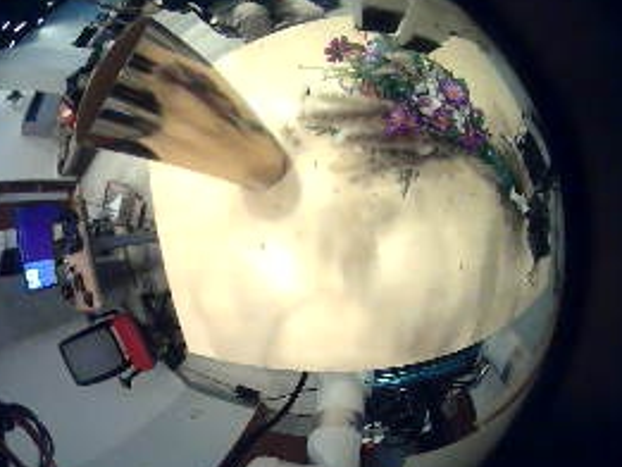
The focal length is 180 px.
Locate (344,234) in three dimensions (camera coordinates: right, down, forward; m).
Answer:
(0.055, 0.002, 0.308)

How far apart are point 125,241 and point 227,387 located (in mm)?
1585

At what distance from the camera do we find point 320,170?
1.005 ft

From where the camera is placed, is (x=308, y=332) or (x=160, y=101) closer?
(x=160, y=101)

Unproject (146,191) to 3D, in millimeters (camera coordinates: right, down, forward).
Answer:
(-1511, -448, 1185)

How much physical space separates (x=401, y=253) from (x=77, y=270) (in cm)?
152.8

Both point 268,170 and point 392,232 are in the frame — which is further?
point 392,232

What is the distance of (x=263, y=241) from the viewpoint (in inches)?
12.66

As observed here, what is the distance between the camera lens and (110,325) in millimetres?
666

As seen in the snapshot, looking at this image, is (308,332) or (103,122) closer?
(103,122)

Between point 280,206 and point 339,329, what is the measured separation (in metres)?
0.250

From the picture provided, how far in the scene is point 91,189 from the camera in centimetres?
128.8

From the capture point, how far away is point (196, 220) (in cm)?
33.3

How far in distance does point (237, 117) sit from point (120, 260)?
2.206 metres

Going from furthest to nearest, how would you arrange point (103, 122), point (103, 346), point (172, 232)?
point (103, 346) → point (172, 232) → point (103, 122)

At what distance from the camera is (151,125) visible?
6.8 cm

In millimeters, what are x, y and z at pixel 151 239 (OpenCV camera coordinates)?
(-1043, 29, 862)

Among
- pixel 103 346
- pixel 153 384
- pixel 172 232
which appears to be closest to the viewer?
pixel 172 232

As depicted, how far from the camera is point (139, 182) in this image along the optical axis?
1191 millimetres

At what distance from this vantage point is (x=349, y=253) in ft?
1.013

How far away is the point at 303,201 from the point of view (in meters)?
0.312

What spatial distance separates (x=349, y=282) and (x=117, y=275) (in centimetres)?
219.6

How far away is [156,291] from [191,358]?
77.9cm
